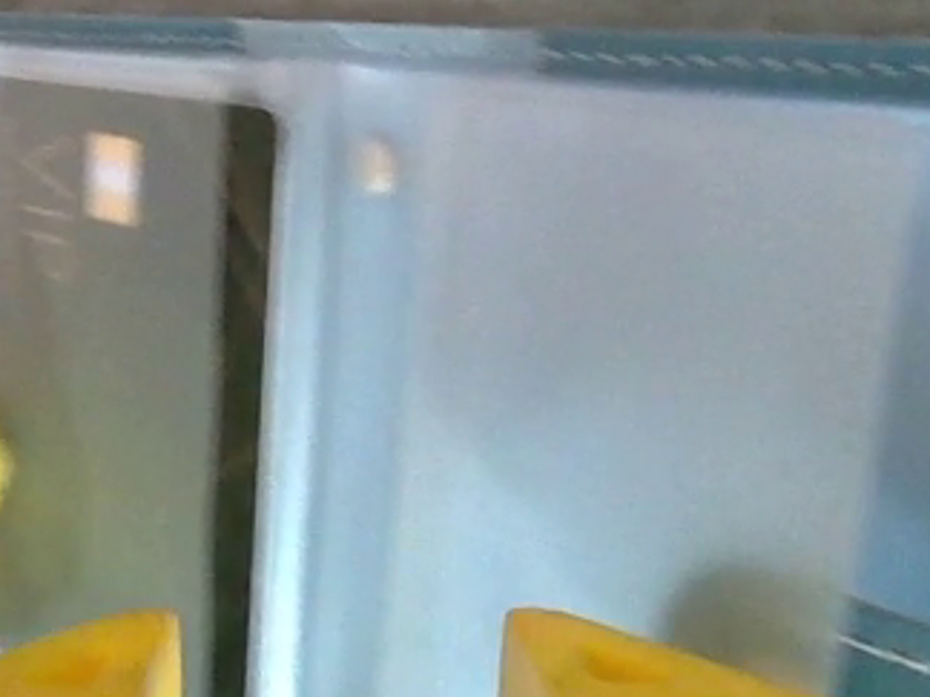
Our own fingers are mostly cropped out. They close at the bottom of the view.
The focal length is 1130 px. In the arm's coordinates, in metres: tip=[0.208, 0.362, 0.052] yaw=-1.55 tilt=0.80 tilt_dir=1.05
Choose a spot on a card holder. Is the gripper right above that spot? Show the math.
Card holder: pixel (799, 359)
Where the gripper would land: (517, 577)
Gap right in the image ≈ 0.027 m
Gap up in the image ≈ 0.025 m
Image right, in the arm's axes = (cos(yaw), sin(yaw)) = (cos(-1.55), sin(-1.55)) = (0.021, -1.000)
Image up, in the arm's axes = (-sin(yaw), cos(yaw)) = (1.000, 0.021)
Move = gap right × image right + gap up × image up = 0.027 × (0.021, -1.000) + 0.025 × (1.000, 0.021) = (0.026, -0.026) m
Goal = tip + move = (0.208, 0.362) + (0.026, -0.026) = (0.234, 0.336) m
Distance to move = √(0.026² + (-0.026)²) = 0.037 m
Lined up (within 0.02 m)? 0.037 ≥ 0.02, so no
